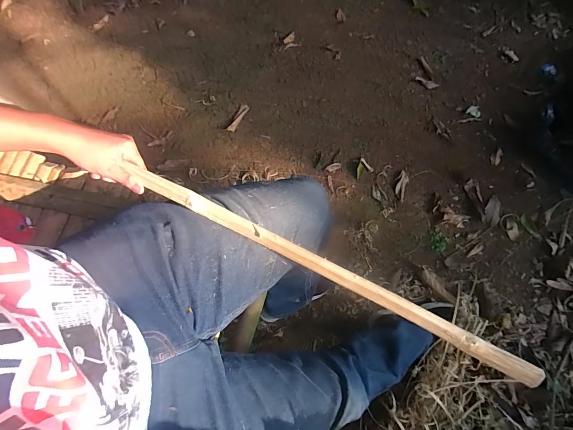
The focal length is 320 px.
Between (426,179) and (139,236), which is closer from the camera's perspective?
(139,236)

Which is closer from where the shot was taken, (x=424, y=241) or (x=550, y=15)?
(x=424, y=241)

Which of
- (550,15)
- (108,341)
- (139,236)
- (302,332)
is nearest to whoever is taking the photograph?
(108,341)

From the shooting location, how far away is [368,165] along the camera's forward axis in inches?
43.84

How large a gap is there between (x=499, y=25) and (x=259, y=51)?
97.4 centimetres

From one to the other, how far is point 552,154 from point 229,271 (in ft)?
3.869

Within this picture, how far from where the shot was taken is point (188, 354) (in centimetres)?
42.0

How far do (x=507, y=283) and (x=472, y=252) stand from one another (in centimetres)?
13.8

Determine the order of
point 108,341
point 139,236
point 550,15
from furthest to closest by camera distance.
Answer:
point 550,15 → point 139,236 → point 108,341

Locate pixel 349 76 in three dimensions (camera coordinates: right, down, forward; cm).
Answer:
(24.2, -52.6, 122.2)

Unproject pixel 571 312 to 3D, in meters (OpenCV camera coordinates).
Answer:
(0.889, 0.303, 0.975)

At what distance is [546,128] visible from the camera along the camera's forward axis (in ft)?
3.542

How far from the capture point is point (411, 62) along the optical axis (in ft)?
4.026

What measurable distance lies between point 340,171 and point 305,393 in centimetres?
75.9

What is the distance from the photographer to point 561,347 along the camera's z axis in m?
0.952

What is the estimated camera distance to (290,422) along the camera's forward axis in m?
0.471

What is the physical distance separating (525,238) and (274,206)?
97.8 cm

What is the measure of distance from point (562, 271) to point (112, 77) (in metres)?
1.687

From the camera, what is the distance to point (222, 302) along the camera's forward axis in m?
0.461

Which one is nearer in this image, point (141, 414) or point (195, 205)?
point (141, 414)

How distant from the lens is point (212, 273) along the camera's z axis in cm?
45.4

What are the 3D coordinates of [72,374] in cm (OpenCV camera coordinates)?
(-17.0, 12.6, 26.5)

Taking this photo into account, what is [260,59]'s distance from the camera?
4.066 ft
